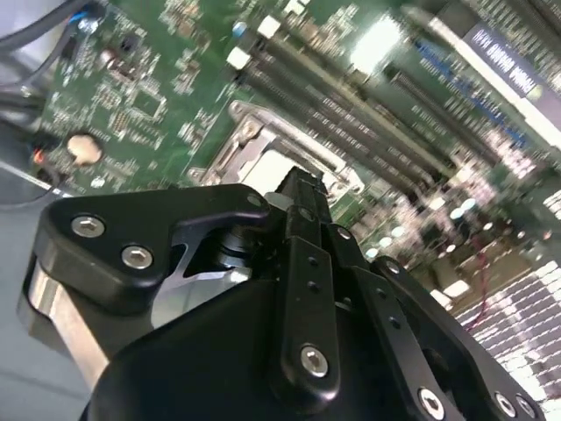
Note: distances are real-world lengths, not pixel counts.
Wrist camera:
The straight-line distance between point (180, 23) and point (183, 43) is 1.0 cm.
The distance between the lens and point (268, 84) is 19.6 cm.
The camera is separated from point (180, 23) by 18.1 cm.
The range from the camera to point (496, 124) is 20.7 cm.
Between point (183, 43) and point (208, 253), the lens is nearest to point (208, 253).
